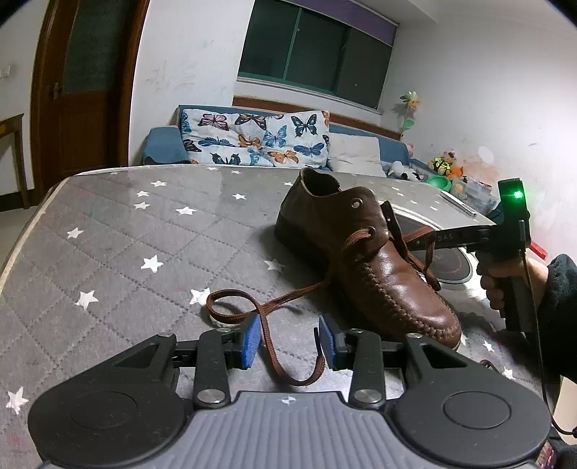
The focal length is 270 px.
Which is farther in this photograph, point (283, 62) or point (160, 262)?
point (283, 62)

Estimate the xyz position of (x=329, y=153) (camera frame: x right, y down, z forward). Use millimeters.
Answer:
(334, -829, 2088)

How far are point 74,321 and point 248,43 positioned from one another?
113.85 inches

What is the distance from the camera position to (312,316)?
229 millimetres

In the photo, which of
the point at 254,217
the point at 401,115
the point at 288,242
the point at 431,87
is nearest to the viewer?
the point at 288,242

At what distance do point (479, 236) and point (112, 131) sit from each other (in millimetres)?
2376

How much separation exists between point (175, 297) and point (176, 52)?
2.001 metres

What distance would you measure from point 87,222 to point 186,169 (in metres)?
0.263

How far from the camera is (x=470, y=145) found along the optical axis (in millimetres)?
2043

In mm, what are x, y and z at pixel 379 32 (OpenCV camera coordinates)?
(1140, -2816, 2375)

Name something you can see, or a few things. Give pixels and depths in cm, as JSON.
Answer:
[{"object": "white remote", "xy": [459, 204], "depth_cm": 75.1}, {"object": "brown leather shoe", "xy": [364, 253], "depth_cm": 21.7}]

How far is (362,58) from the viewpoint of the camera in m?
2.570

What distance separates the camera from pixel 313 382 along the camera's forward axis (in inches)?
6.77

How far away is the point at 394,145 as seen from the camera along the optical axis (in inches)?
97.61

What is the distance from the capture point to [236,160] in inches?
63.93

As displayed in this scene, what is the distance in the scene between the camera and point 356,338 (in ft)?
0.337

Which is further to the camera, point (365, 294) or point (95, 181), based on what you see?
point (95, 181)

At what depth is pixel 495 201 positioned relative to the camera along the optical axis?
1.834 m
